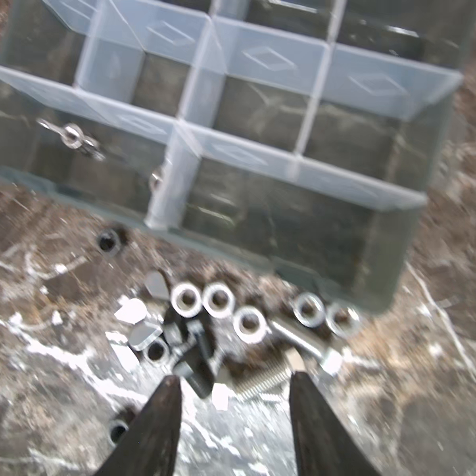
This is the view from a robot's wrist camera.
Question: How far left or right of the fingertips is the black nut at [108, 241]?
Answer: Roughly 10.2 cm to the left for the black nut at [108, 241].

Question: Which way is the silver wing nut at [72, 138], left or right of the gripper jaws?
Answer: left

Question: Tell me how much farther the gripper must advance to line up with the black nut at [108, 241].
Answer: 13.3 cm ahead.

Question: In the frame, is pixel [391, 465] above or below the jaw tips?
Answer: In the frame, pixel [391, 465] is below the jaw tips.

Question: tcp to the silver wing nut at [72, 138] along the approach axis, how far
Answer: 16.4 cm forward.

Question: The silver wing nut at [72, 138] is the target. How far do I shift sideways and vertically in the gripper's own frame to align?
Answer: To line the gripper up with the silver wing nut at [72, 138] in its own frame, it should move 12.9 cm to the left and 5.7 cm up.

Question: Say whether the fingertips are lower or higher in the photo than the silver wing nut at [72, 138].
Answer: The fingertips are lower in the photo.

